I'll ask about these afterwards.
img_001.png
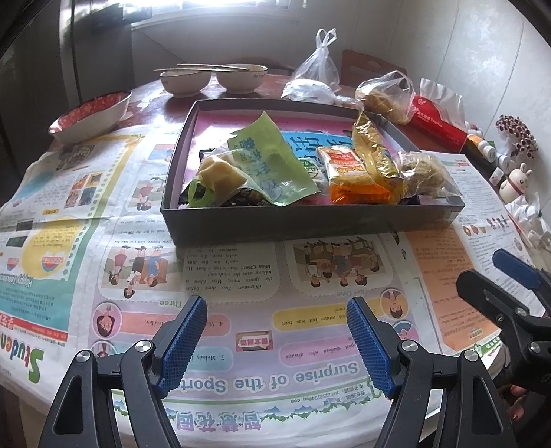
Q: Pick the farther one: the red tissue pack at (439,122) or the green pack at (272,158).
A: red tissue pack
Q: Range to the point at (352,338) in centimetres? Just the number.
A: 13.4
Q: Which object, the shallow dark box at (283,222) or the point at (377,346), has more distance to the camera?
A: shallow dark box at (283,222)
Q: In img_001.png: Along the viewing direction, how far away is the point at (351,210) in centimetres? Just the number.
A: 16.5
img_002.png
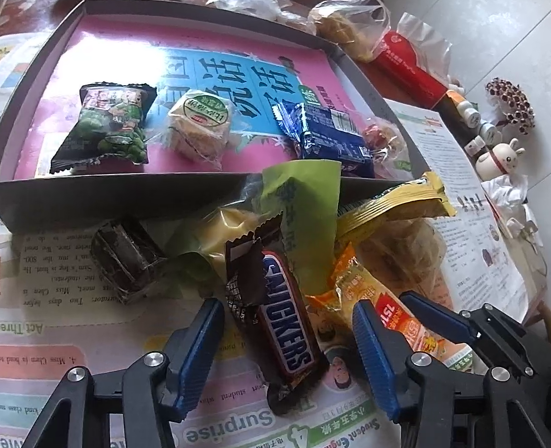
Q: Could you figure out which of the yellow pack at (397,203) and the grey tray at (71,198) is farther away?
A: yellow pack
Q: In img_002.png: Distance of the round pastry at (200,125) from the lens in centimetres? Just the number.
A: 13.4
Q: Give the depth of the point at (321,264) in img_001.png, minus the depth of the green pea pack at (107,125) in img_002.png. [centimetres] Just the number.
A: 5.9
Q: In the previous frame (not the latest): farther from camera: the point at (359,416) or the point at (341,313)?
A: point at (341,313)
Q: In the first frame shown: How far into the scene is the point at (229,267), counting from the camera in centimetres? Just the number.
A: 16.1
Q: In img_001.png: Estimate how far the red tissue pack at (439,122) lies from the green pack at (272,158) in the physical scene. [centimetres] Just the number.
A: 52.0
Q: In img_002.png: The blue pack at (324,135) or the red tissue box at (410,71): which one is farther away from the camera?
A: red tissue box
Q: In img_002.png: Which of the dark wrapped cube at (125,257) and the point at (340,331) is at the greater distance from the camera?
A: point at (340,331)
